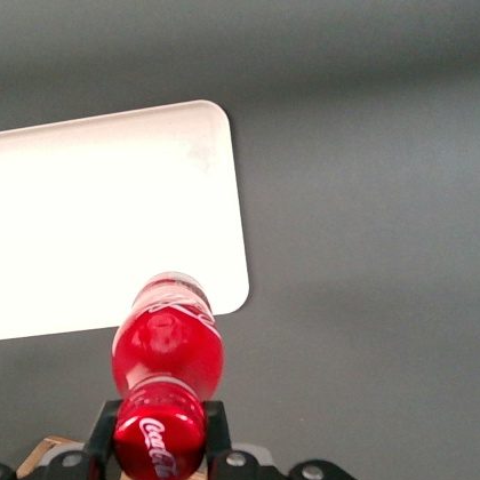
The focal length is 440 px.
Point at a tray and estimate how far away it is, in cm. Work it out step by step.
Position in the image: (77, 212)
Edge pixels: (79, 119), (105, 327)
Size in the image = sqrt((105 - 79)^2 + (327 - 119)^2) = 210 px
Real size: about 26.6 cm
Distance from the camera = focal length * real size / size in the image = 440 * 26.6 / 210 = 55.7 cm
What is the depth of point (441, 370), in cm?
56.6
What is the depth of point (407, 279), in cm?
55.3
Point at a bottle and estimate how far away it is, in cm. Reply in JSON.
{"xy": [165, 343], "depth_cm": 17.6}
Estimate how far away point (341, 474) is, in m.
0.101
